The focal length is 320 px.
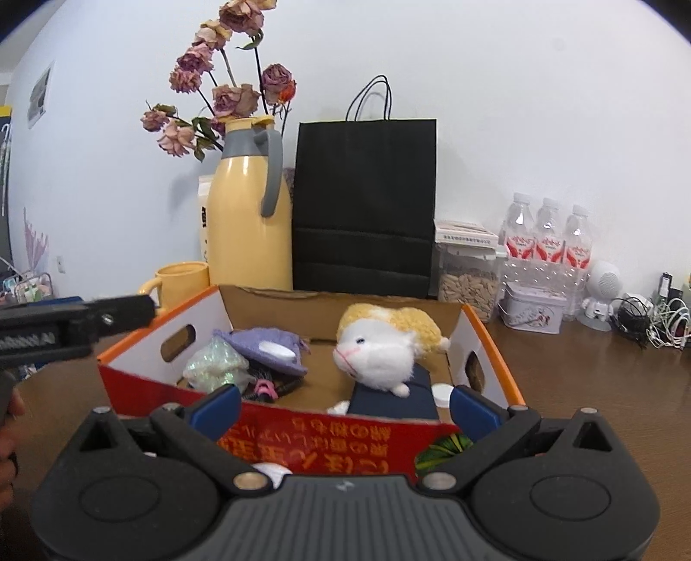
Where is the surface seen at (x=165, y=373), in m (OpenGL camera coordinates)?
(-0.186, -0.063, -0.287)

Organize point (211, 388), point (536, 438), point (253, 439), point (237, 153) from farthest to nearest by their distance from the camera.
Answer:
point (237, 153)
point (211, 388)
point (253, 439)
point (536, 438)

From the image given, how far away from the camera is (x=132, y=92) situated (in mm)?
680

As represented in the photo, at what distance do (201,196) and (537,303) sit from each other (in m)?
0.61

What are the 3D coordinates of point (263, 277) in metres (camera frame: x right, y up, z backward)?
(-0.125, 0.051, -0.470)

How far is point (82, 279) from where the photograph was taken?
1.03 m

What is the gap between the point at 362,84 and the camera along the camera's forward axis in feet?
1.75

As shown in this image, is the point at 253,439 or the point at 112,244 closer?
the point at 253,439

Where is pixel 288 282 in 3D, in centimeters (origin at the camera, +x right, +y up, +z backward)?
(-9.4, 4.7, -51.0)

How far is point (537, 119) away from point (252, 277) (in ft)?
1.98

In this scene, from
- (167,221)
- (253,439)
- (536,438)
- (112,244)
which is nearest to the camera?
(536,438)

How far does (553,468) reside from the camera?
2.06 inches

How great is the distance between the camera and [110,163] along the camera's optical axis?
794 millimetres

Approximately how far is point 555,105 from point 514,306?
1.385ft

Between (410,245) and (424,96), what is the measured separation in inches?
12.49

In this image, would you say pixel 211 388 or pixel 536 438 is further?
pixel 211 388

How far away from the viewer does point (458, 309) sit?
37.3cm

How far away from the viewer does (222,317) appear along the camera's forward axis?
40.7 centimetres

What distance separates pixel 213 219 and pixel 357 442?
0.40 metres

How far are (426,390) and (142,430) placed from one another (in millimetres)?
228

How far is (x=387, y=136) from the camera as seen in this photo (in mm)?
467

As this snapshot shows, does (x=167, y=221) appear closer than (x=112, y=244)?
Yes

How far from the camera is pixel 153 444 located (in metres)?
0.07
